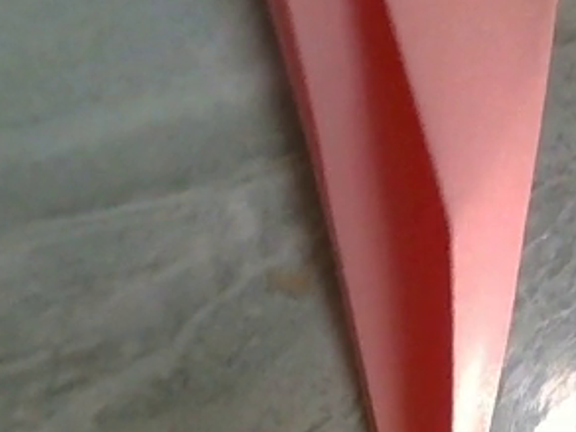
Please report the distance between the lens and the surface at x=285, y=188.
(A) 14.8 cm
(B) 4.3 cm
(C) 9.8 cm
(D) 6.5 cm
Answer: D
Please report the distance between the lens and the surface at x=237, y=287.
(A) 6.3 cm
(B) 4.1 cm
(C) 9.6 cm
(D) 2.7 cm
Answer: A
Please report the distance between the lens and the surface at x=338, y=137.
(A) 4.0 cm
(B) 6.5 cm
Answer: B
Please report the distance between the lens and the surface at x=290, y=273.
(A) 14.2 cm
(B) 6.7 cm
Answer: B
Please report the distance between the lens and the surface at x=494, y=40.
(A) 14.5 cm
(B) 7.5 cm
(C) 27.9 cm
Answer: B
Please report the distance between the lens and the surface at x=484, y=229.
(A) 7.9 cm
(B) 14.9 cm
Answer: A
